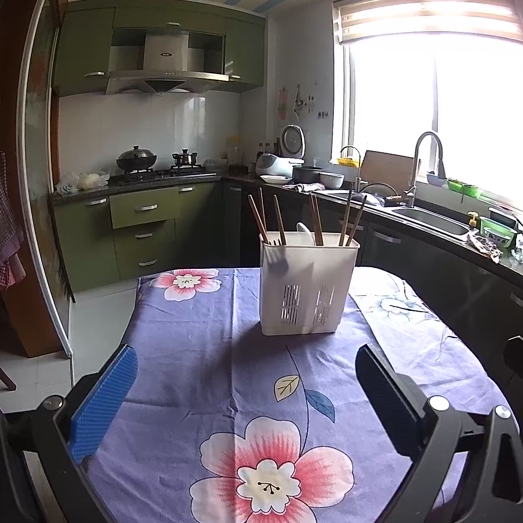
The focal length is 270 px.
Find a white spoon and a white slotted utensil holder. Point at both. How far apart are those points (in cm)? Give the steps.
White spoon: pixel (303, 230), depth: about 41.4 cm
White slotted utensil holder: pixel (306, 285), depth: about 39.1 cm
Offset in the image plane: about 8.5 cm
Depth offset = 41.4 - 39.1 = 2.3 cm
Total distance = sqrt(offset in the image plane^2 + depth offset^2) = sqrt(8.5^2 + 2.3^2) = 8.8 cm
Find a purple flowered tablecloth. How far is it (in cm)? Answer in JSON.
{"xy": [204, 336], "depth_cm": 43.1}
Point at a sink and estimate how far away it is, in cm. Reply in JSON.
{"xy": [429, 219], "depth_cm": 110.2}
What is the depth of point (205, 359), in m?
0.381
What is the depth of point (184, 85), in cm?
181.4
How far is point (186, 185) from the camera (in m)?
1.860
